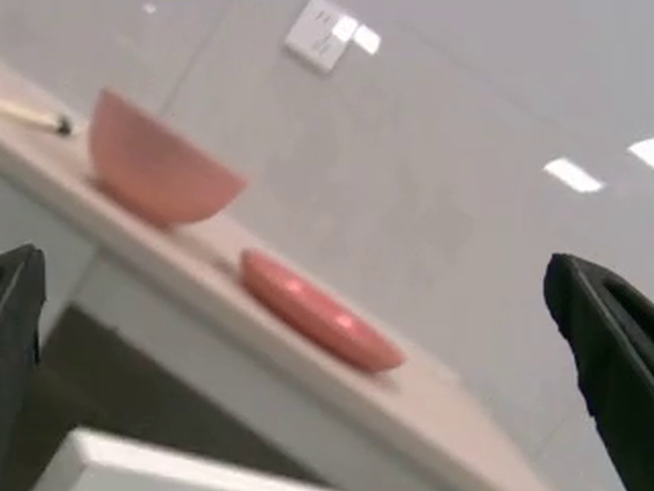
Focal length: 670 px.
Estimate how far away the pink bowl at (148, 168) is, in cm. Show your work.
Actual size ≈ 12.2 cm
Edge pixels: (91, 130), (215, 213)
Size in pixels = √((215 − 91)² + (213 − 130)²) = 149 px
Depth = focal length × actual size / size in pixels = 670 × 12.2 / 149 = 54.9 cm
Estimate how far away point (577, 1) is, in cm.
97.2
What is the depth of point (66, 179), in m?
0.490
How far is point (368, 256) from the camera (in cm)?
104.1
